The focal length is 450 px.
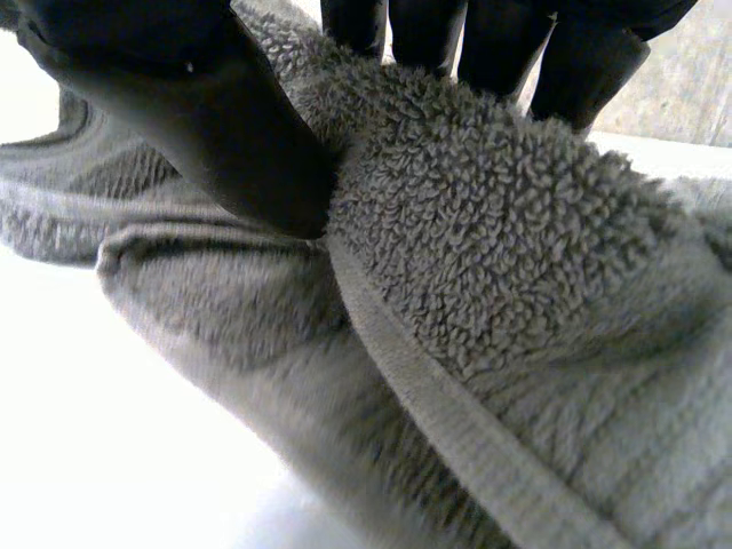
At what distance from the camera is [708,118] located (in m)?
0.464

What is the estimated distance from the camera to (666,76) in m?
0.476

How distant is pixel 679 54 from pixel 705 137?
3.57 inches

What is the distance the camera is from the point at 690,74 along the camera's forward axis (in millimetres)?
463

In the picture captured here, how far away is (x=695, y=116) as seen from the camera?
470 millimetres

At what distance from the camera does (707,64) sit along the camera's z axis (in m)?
0.452

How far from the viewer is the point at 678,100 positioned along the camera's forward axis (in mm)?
475

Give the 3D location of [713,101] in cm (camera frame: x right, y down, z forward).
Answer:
(36.0, -17.4, 45.7)

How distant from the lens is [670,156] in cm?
42.3

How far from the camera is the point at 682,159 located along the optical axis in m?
0.415

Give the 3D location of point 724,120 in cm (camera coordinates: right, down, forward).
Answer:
(37.1, -15.4, 45.7)

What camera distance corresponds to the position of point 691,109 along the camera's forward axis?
471mm

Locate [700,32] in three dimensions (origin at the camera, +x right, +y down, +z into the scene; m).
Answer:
(0.339, -0.239, 0.448)
